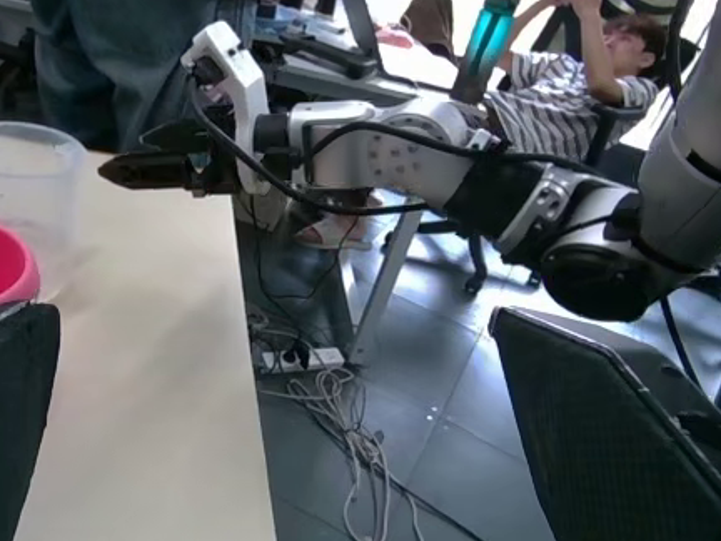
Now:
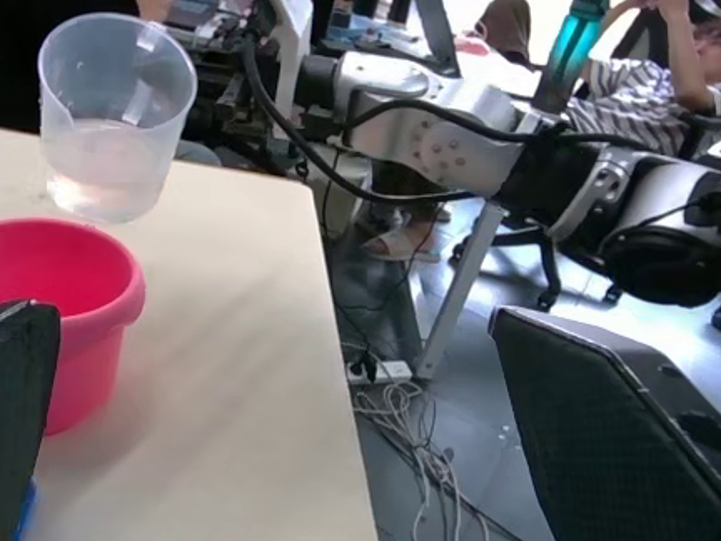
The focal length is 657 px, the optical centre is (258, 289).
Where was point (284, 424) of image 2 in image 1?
[185, 411]
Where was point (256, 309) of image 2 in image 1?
[163, 299]
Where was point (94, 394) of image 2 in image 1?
out of view
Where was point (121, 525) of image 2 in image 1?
hidden
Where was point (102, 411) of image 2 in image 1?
out of view
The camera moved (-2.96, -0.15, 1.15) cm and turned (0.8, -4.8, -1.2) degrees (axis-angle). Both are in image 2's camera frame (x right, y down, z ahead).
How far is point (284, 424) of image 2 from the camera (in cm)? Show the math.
Same point in image 1: (185, 411)
Lens distortion: small
With the camera's turn undone = (185, 411) rotated by (-0.8, 4.8, 1.2) degrees = (238, 419)
Disparity in x = 238 - 284 = -46 px
Pixels from centre = 238 - 258 = -20 px
Depth = (focal length × move right - pixels from centre × move ahead) / disparity = (657 × (-2.96) - (-20) × 1.15) / (-46) = (-1944.72 - (-23)) / (-46) = -1921.72 / (-46) = 41.8 cm
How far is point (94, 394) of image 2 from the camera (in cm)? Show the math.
Same point in image 1: out of view, so can't triangulate
Depth by eye ≈ 37.4 cm
